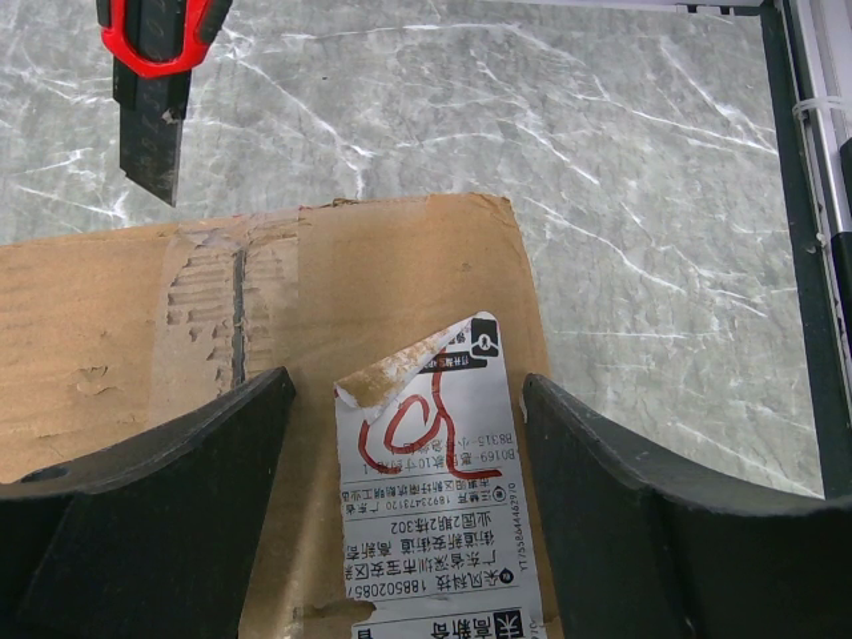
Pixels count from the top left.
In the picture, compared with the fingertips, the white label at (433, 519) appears lower.
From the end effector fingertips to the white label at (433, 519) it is 37 millimetres.
